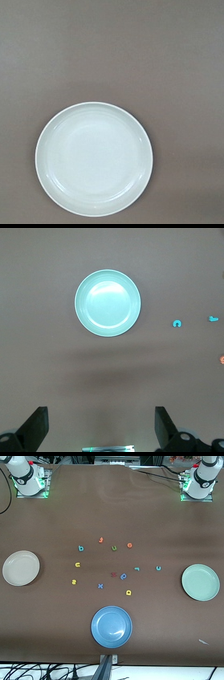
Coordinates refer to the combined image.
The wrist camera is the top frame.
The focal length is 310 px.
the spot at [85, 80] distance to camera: 53.5cm
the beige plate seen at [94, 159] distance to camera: 53.8cm
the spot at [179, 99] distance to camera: 53.4cm
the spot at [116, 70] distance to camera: 53.3cm
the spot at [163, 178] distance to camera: 54.3cm
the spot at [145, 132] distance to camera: 53.8cm
